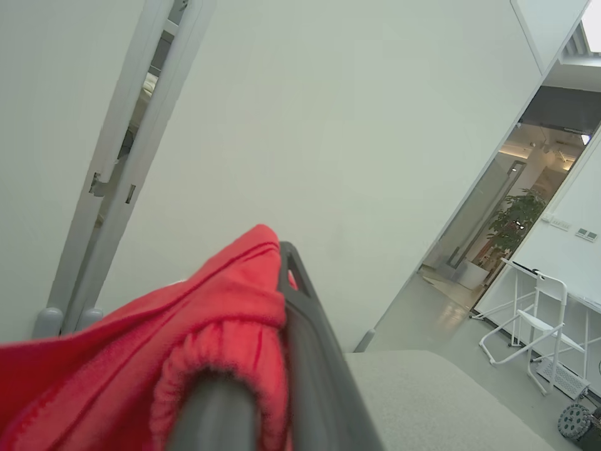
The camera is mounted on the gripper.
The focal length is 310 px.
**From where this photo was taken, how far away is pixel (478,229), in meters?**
Around 4.162 meters.

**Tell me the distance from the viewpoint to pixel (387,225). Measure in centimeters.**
Roughly 87.8 centimeters from the viewpoint.

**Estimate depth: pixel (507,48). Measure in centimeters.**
81.3 centimeters from the camera.

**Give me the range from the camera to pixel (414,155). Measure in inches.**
I'd say 31.9 inches.

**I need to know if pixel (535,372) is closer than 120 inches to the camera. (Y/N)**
Y.

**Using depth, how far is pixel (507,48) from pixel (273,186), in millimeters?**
roughly 667 millimeters

